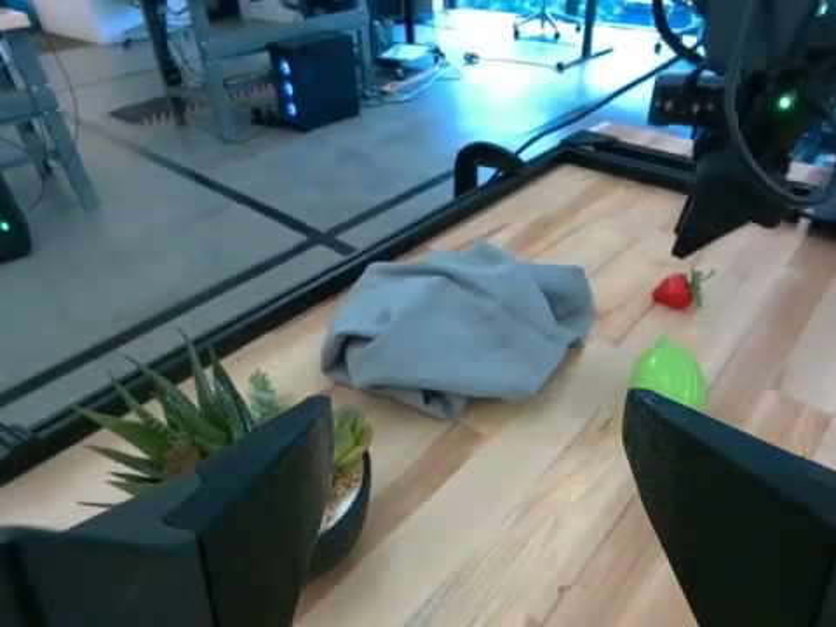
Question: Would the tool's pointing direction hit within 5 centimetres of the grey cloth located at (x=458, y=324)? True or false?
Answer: False.

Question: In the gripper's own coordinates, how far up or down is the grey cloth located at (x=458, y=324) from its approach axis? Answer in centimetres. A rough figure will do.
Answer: 10 centimetres down.

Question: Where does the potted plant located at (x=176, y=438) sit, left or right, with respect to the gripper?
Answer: Left.

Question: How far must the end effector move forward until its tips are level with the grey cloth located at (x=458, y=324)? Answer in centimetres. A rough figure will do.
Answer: 31 centimetres.

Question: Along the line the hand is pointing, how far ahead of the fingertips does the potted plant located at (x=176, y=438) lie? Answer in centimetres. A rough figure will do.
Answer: 15 centimetres.

